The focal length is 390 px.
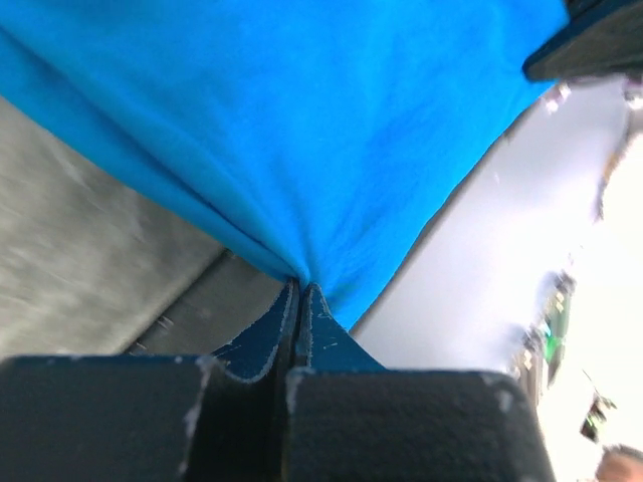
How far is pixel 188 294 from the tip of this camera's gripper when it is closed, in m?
0.054

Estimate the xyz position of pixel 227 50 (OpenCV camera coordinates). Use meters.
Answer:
(-0.031, -0.065, 0.131)

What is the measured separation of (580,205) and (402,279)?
463 millimetres

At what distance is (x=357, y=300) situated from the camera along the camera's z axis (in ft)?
0.538

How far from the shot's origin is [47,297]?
13.2 centimetres

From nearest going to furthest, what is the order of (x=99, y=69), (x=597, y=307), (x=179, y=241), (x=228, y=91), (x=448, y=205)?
(x=99, y=69) → (x=228, y=91) → (x=179, y=241) → (x=448, y=205) → (x=597, y=307)

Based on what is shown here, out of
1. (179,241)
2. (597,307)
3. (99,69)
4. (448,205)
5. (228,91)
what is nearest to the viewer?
(99,69)

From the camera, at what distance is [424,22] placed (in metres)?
0.166

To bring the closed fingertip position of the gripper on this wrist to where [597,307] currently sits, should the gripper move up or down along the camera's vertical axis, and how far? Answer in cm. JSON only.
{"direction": "down", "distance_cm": 10.3}

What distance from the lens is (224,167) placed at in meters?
0.139

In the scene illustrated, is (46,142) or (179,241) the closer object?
(46,142)

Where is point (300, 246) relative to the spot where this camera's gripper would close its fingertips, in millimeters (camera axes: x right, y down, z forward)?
(-2, -17, 5)

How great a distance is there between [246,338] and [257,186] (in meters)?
0.070

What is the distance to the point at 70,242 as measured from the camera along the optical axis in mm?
132

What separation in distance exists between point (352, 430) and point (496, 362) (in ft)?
1.894

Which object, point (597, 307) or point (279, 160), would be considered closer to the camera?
point (279, 160)

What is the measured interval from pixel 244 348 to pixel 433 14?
0.525 ft

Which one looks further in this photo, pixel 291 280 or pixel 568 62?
pixel 568 62

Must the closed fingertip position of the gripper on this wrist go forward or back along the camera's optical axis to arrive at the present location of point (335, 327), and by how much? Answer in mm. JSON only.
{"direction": "back", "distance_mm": 51}

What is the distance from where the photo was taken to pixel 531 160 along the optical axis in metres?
0.397

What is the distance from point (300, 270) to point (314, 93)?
2.68 inches

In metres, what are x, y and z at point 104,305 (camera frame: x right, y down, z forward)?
(-0.081, 0.023, 0.146)

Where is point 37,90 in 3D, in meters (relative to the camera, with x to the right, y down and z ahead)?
(-0.082, -0.044, 0.112)

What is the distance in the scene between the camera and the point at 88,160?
0.128m

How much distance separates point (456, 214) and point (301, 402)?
30.7 centimetres

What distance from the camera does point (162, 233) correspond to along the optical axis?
0.503 ft

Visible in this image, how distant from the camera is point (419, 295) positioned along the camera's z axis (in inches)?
12.40
